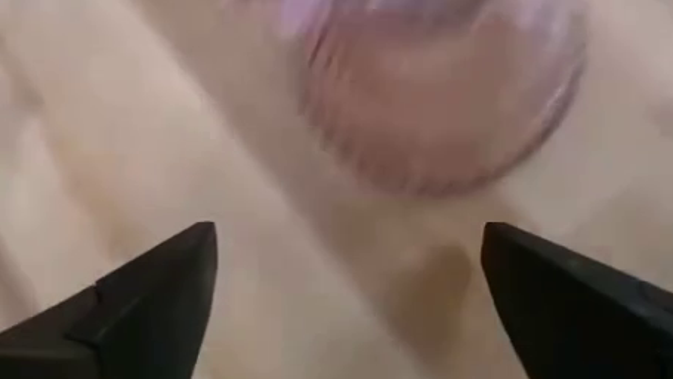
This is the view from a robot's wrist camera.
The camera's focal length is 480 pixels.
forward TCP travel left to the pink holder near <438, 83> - 2.8 cm.
